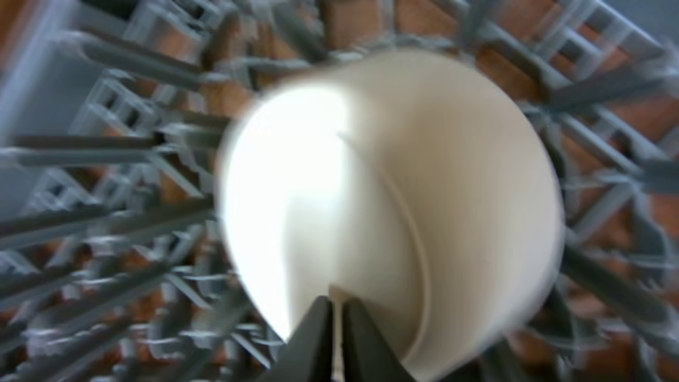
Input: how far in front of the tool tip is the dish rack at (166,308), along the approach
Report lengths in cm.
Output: Something like 8.7 cm.
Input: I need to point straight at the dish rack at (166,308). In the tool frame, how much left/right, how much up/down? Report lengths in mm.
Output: Go 105 mm left and 82 mm down.
